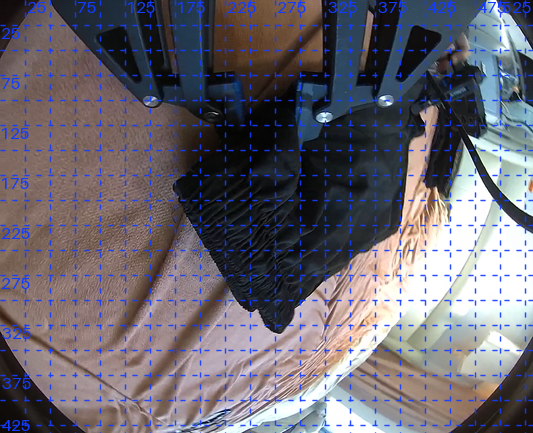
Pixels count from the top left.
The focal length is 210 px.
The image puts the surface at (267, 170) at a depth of 3.3 inches.
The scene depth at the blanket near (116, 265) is 3.7 inches.
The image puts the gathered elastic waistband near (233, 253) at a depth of 3.6 inches.
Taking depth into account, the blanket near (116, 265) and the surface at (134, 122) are 3.1 inches apart.
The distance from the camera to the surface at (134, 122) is 3.1 inches.
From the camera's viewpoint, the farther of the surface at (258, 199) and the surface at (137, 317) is the surface at (137, 317).
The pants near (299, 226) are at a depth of 4.1 inches.
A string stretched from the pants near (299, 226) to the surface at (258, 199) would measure 1.2 inches.
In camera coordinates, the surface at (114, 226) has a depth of 3.5 inches.
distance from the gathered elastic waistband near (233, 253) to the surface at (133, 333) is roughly 4.4 inches
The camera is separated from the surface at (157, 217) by 4.0 inches.
